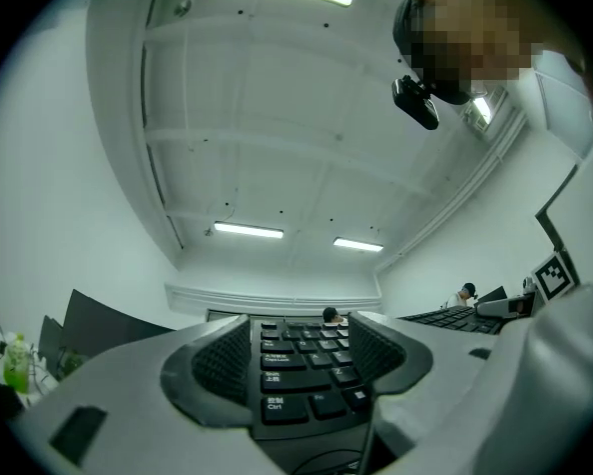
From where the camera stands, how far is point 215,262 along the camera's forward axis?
340.4 centimetres

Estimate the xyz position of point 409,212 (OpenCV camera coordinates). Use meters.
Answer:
(2.649, -0.599, 3.036)

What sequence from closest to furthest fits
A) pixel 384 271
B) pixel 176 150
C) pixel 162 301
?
pixel 176 150 < pixel 162 301 < pixel 384 271

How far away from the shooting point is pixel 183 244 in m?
3.42

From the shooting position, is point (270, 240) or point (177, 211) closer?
point (177, 211)

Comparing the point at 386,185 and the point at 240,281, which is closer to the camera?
the point at 386,185

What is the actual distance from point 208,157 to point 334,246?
326.6 cm

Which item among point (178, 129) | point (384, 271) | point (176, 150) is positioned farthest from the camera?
point (384, 271)

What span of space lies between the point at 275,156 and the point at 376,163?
170.2 centimetres

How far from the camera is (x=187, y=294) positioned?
276.0 cm

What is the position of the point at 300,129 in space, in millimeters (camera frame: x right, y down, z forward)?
(62, -1540, 1899)

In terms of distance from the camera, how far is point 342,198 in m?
2.84

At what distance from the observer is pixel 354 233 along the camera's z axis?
3.54 metres

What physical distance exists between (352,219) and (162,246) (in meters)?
4.12

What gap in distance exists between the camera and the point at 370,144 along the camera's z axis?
2.03 meters

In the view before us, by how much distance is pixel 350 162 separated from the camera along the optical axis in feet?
7.04

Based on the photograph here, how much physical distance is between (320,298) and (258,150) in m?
3.13

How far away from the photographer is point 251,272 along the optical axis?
3451 mm

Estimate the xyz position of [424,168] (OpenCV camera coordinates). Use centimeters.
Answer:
(243.1, -132.9, 222.2)

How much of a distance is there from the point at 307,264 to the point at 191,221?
3.02 m

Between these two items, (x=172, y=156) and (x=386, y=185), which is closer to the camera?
(x=172, y=156)

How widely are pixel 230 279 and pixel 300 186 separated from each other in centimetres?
254.9

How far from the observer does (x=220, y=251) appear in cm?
359.5
